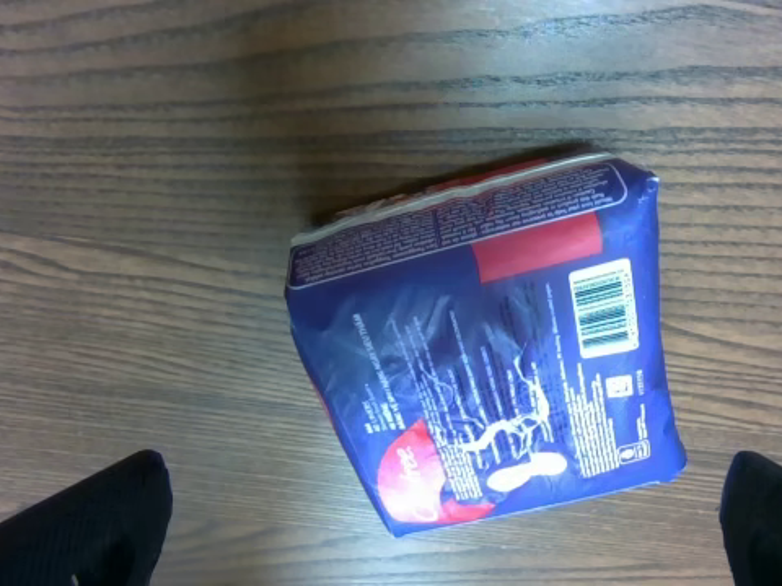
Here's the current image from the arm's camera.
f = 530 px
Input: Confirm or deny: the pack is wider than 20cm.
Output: no
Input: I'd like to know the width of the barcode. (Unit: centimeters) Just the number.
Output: 1.8
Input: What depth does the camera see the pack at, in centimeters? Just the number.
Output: 16.0
